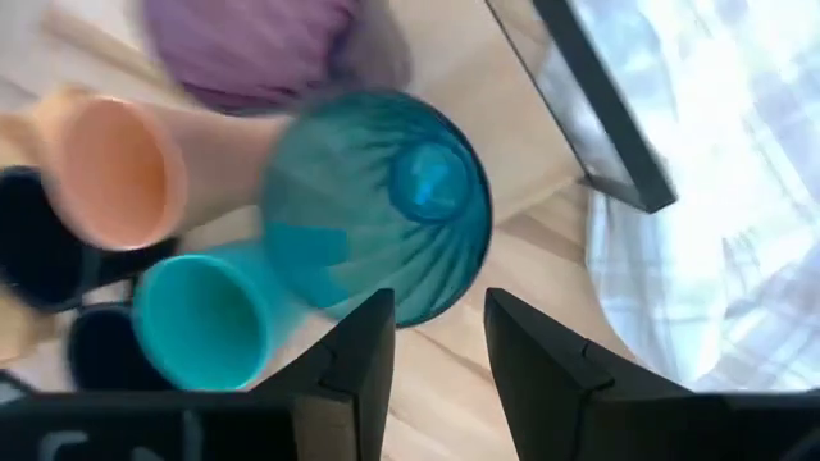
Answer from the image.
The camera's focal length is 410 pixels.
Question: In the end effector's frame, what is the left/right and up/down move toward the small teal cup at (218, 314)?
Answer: left 12.7 cm and down 8.0 cm

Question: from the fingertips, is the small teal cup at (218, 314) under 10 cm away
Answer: no

